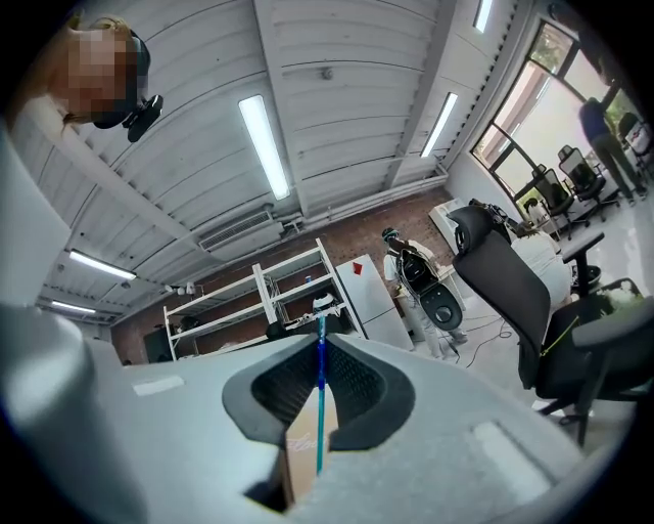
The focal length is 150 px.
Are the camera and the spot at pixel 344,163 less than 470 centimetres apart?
yes

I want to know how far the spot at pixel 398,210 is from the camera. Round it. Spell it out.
three hundred ten centimetres

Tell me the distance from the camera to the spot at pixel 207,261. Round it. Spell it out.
two hundred eighty-five centimetres

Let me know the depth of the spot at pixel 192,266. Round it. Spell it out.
two hundred seventy-five centimetres

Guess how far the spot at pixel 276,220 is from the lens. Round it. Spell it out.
two hundred fifty-four centimetres

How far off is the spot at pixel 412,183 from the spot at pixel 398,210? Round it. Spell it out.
sixty-four centimetres

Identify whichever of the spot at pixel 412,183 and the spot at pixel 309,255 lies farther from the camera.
the spot at pixel 412,183

